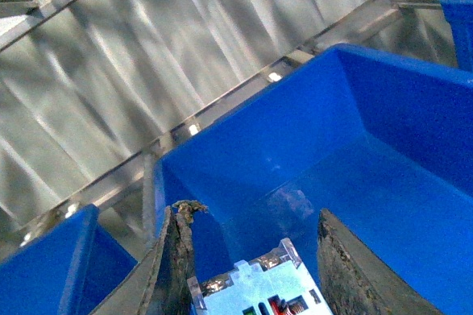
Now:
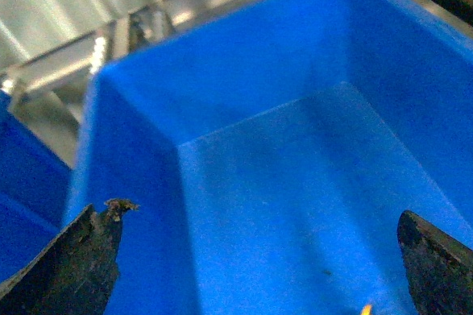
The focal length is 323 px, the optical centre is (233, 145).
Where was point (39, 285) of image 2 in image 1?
on the gripper
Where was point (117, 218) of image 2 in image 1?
on the gripper
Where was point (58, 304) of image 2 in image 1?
on the gripper
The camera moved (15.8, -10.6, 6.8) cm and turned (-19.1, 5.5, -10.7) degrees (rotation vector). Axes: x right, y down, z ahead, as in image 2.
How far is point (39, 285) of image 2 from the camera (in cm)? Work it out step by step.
In image 1: it moves with the camera, so can't triangulate
Estimated depth ≈ 6.7 cm
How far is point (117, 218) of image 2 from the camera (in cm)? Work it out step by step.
In image 1: it moves with the camera, so can't triangulate
Estimated depth ≈ 9.3 cm
